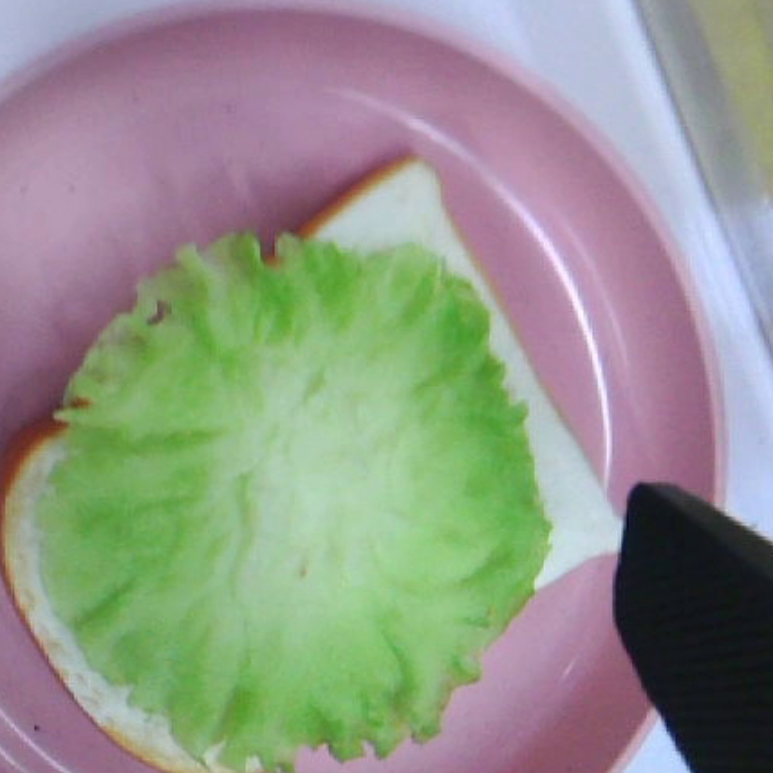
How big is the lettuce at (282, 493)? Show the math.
Actual span ≈ 12.1 cm
Endpoints: (229, 235), (338, 757)
Span in the image = √((338 - 229)² + (757 - 235)²) = 533 px
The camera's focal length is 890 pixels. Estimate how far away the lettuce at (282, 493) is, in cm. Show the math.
Depth = focal length × actual span / span in the image = 890 × 12.1 / 533 = 20.2 cm
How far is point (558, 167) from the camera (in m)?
0.215
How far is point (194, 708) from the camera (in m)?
0.197
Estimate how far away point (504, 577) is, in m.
0.212
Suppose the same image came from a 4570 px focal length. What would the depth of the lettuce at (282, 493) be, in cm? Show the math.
Depth = focal length × actual span / span in the image = 4570 × 12.1 / 533 = 103.7 cm
